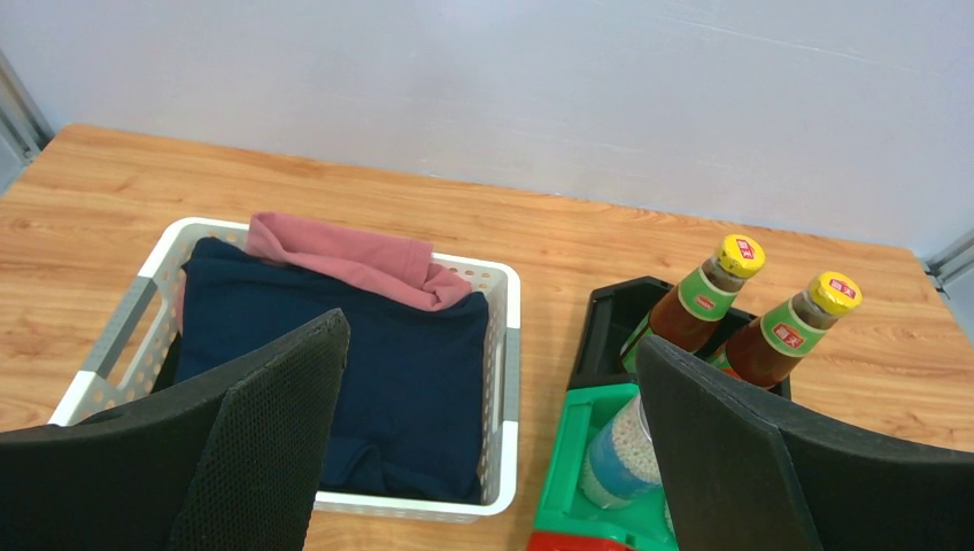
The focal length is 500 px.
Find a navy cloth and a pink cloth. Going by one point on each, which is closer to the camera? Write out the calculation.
Navy cloth: pixel (403, 444), depth ≈ 36.9 cm
Pink cloth: pixel (380, 263), depth ≈ 42.2 cm
Comparison: 36.9 < 42.2
Closer: navy cloth
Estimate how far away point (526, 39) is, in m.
0.48
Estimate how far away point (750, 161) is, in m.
0.59
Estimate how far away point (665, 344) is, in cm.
13.3
